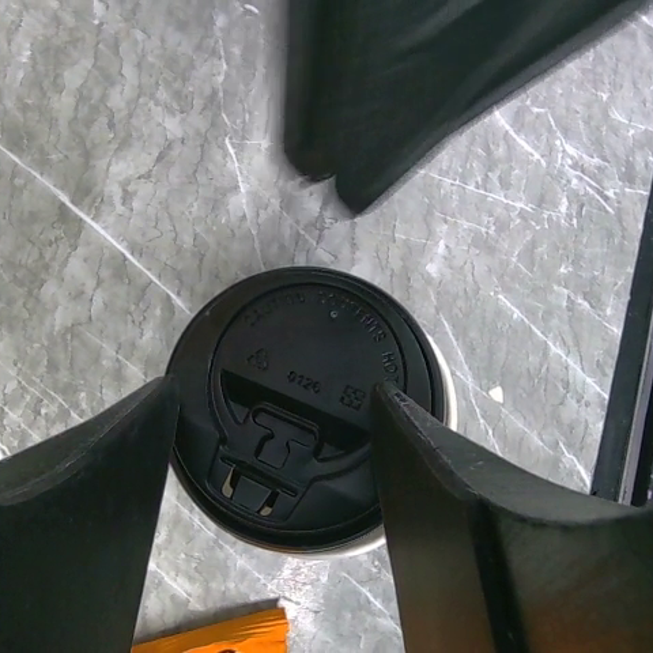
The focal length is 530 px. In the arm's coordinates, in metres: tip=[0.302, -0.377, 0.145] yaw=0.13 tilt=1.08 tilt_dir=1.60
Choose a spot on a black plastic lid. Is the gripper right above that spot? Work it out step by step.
Black plastic lid: pixel (278, 363)
Where the gripper would land: (267, 395)
Offset right in the image: about 0.003 m
Offset up in the image: about 0.010 m
Image right, in the arm's axes = (cos(yaw), sin(yaw)) = (cos(0.13), sin(0.13)) = (0.992, 0.130)
Image up, in the arm's axes = (-sin(yaw), cos(yaw)) = (-0.130, 0.992)
Move = offset right * image right + offset up * image up = 0.003 * (0.992, 0.130) + 0.010 * (-0.130, 0.992) = (0.002, 0.010) m
Goal = tip + move = (0.302, -0.377) + (0.002, 0.010) = (0.304, -0.367) m
Distance to move = sqrt(0.002^2 + 0.010^2) = 0.010 m
Lined up (within 0.02 m)? 0.010 < 0.02, so yes
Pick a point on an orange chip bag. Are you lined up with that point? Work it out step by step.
Orange chip bag: pixel (257, 633)
Where the gripper would land: (267, 395)
Offset right in the image: about 0.014 m
Offset up in the image: about -0.104 m
Image right, in the arm's axes = (cos(yaw), sin(yaw)) = (cos(0.13), sin(0.13)) = (0.992, 0.130)
Image up, in the arm's axes = (-sin(yaw), cos(yaw)) = (-0.130, 0.992)
Move = offset right * image right + offset up * image up = 0.014 * (0.992, 0.130) + (-0.104) * (-0.130, 0.992) = (0.027, -0.101) m
Goal = tip + move = (0.302, -0.377) + (0.027, -0.101) = (0.329, -0.478) m
Distance to move = sqrt(0.027^2 + (-0.101)^2) = 0.105 m
Lined up (within 0.02 m)? 0.105 >= 0.02, so no
